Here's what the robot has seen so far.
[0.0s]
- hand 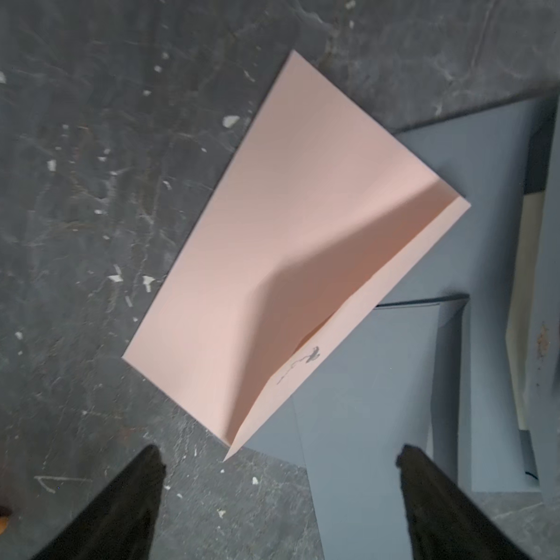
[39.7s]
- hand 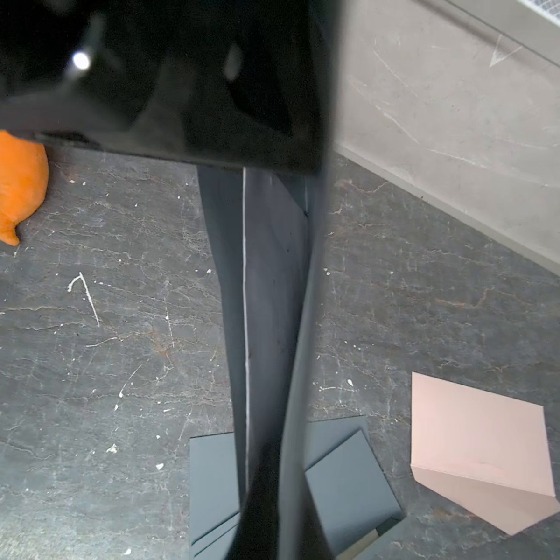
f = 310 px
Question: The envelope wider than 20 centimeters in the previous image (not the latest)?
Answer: No.

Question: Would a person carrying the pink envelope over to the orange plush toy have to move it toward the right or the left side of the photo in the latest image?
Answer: left

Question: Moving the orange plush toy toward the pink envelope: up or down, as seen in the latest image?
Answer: down

